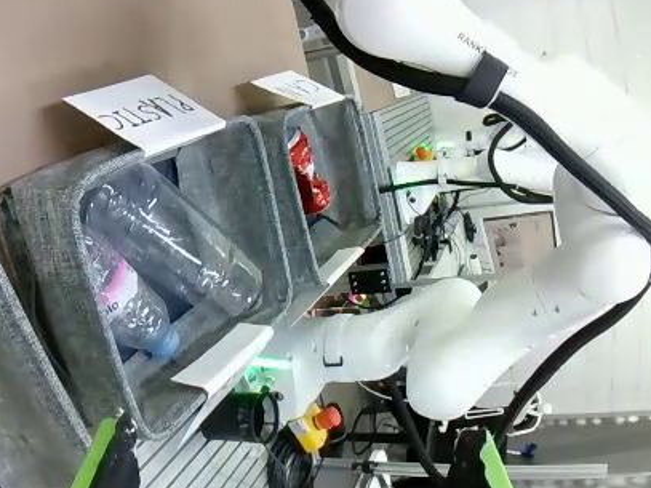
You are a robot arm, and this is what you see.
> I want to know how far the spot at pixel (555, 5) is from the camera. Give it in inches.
About 110.4 inches from the camera.
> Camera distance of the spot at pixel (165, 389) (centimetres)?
Maybe 50.2 centimetres.
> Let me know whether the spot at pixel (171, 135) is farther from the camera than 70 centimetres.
no
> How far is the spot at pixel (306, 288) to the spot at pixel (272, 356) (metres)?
Roughly 0.292 metres in a straight line.
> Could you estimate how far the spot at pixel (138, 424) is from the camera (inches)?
It's 16.2 inches away.
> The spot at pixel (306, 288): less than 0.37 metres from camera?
no
